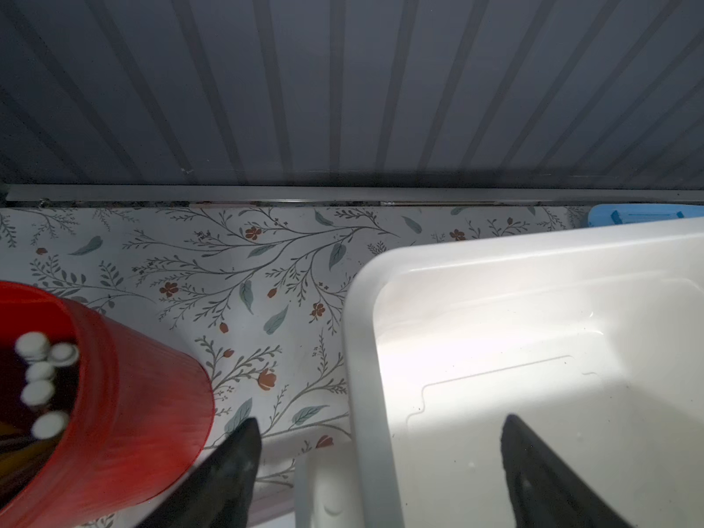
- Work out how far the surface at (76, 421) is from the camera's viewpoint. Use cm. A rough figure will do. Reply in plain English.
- 12 cm, roughly.
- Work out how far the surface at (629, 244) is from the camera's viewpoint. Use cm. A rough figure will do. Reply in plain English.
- 15 cm, roughly.
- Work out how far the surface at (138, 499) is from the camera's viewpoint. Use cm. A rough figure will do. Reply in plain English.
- 21 cm, roughly.
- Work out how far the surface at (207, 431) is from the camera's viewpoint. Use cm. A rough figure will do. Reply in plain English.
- 25 cm, roughly.
